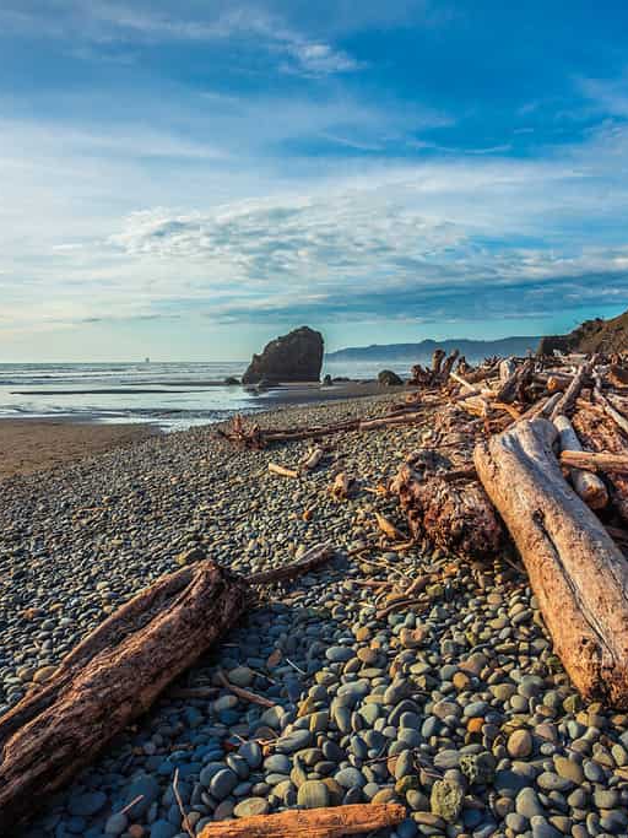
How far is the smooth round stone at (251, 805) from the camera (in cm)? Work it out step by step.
Endpoints: (233, 809), (269, 804)
Real size ≈ 19.0 cm
Apparent size = √((269 - 233)² + (809 - 804)²) = 36 px
Focal length ≈ 540 px
Distance from the camera = focal length · real size / apparent size = 540 · 19.0 / 36 = 285.0 cm
